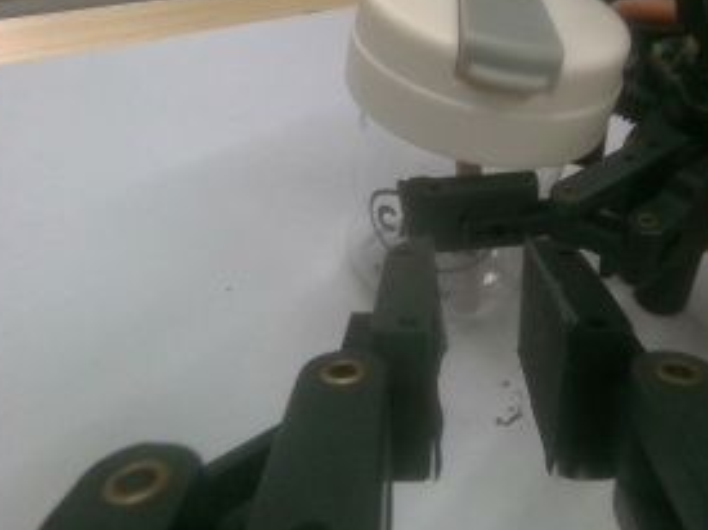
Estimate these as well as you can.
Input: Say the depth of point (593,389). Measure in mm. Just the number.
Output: 73
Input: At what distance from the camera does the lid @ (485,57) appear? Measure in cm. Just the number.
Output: 12.6
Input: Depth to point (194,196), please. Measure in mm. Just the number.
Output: 258
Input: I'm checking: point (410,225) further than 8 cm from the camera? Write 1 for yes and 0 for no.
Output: 1
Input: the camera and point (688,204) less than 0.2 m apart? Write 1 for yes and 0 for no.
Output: 1
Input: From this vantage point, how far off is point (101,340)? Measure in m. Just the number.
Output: 0.201
